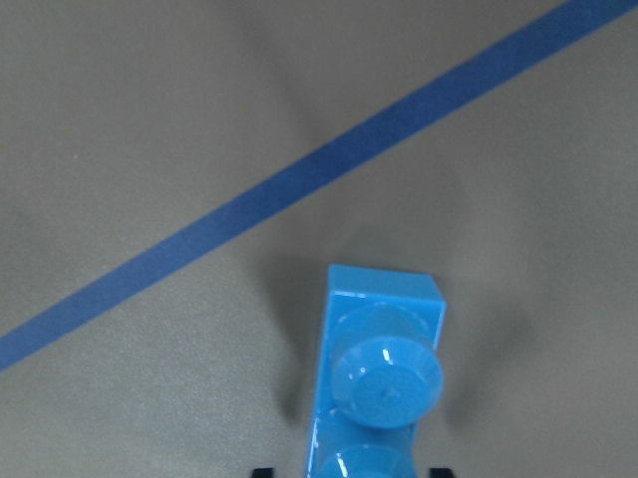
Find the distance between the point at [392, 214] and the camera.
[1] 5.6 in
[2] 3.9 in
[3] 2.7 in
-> 1
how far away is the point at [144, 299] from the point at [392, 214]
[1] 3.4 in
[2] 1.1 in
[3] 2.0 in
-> 1
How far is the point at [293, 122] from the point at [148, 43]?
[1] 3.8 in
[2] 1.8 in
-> 2
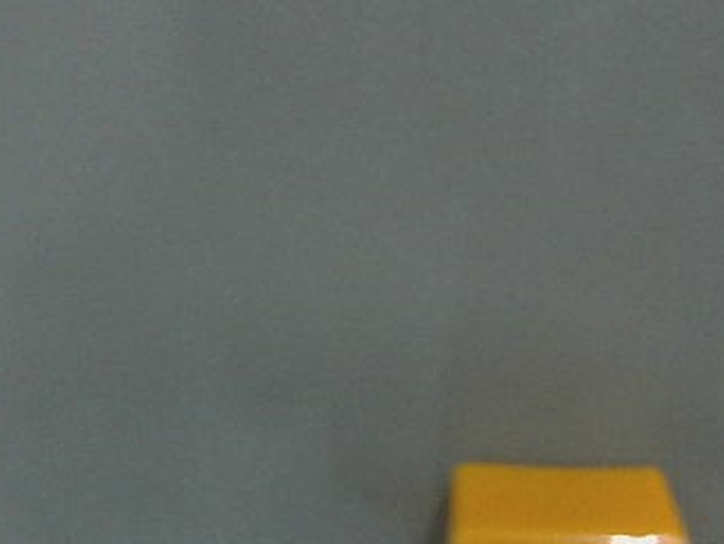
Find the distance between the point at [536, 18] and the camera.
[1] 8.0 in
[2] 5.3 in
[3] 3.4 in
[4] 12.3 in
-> 2
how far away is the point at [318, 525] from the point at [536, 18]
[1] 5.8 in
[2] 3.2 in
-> 2
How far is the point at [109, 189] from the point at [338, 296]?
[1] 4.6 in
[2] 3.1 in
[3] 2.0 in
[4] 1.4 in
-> 4
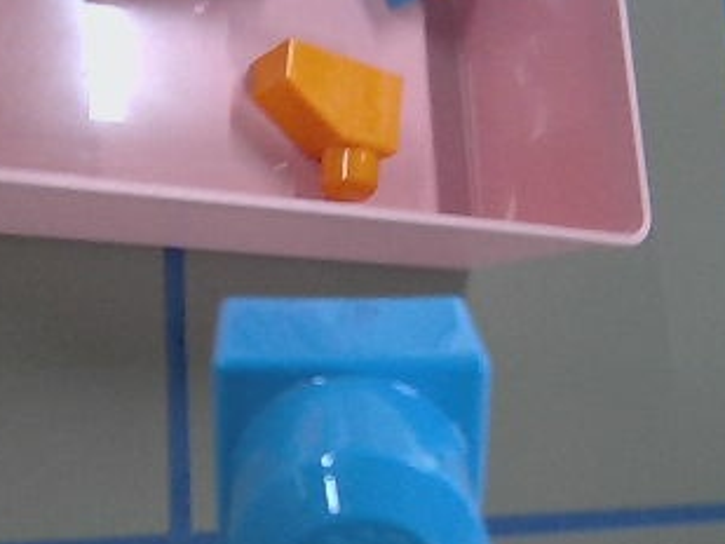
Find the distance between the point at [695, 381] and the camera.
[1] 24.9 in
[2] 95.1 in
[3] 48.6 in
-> 1
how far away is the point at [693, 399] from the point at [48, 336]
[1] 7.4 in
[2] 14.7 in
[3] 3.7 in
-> 2
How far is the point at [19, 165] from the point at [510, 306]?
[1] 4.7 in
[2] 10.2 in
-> 2
